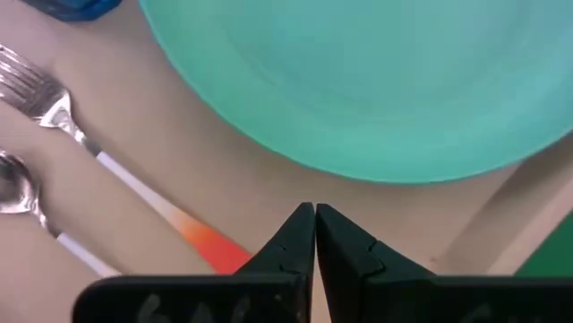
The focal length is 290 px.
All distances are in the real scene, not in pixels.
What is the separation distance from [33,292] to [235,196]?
124mm

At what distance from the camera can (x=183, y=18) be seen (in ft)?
0.484

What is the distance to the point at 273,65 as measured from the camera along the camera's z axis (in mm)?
164

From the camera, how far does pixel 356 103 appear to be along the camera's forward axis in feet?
0.538

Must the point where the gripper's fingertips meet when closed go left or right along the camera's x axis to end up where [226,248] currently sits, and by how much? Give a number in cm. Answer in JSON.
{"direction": "left", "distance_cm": 4.5}

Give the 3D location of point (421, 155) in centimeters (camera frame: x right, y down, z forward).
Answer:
(6.7, -0.4, 14.6)

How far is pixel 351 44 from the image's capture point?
16.6 centimetres

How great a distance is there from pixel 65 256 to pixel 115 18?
5.42 inches

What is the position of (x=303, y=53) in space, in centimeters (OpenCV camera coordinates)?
(0.8, -6.3, 16.5)

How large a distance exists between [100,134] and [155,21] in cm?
7.1

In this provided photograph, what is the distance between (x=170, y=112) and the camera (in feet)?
0.540

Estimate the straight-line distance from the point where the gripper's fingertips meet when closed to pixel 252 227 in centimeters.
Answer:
6.7

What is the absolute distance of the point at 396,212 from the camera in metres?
0.168

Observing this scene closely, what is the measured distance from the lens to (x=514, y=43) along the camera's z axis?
0.541ft

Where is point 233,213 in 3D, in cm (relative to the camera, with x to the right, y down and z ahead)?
(-3.2, 2.8, 16.5)

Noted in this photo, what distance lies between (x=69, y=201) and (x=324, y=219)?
15.4 centimetres

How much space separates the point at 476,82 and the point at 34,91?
25.0cm

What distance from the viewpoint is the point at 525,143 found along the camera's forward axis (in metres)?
0.133

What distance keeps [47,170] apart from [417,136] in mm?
206

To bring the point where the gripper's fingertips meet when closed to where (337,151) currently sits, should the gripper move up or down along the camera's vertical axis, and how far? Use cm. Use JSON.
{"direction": "up", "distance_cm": 2.6}

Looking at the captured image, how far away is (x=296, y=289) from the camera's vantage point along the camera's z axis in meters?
0.034

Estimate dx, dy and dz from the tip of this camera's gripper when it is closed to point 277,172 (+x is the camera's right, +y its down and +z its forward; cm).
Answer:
(-1.7, -1.4, 5.8)
